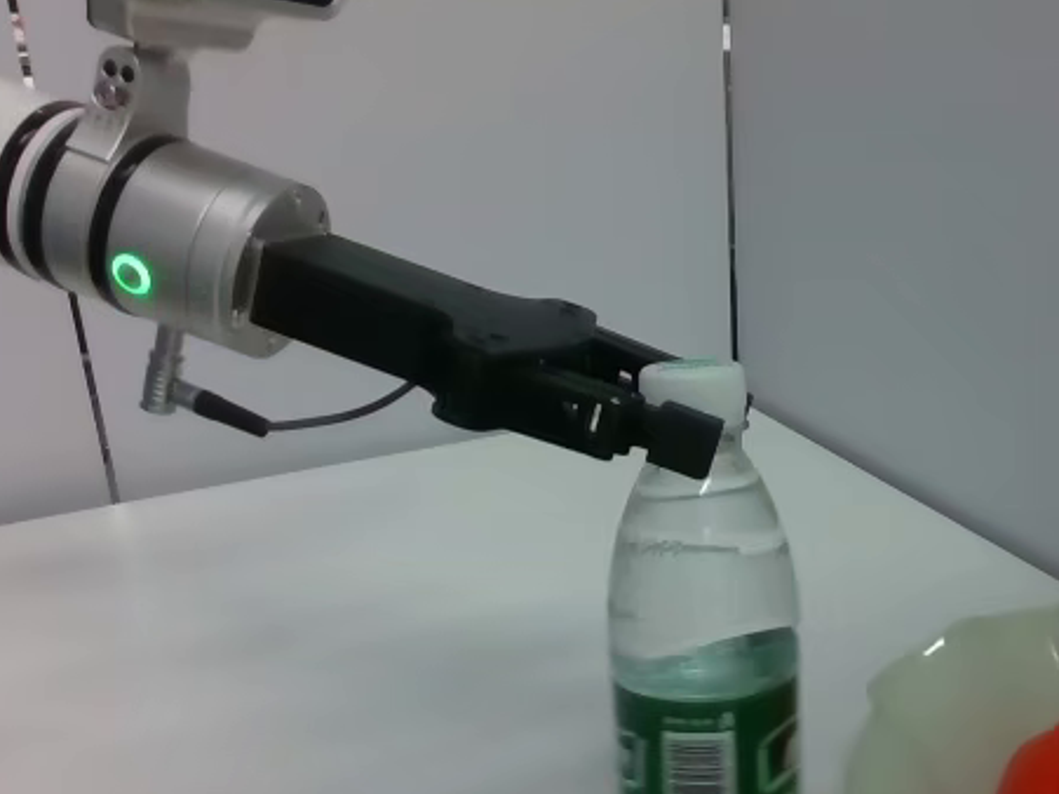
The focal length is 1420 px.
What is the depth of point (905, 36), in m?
0.74
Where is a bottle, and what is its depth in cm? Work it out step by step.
Position in the image: (703, 609)
Edge pixels: (611, 649), (797, 649)
Apparent size = 797 - 611 = 186 px
Actual size ≈ 5.8 cm
Distance = focal length × actual size / apparent size = 1420 × 5.8 / 186 = 44.3 cm
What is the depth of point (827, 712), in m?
0.60
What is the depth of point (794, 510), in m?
0.80
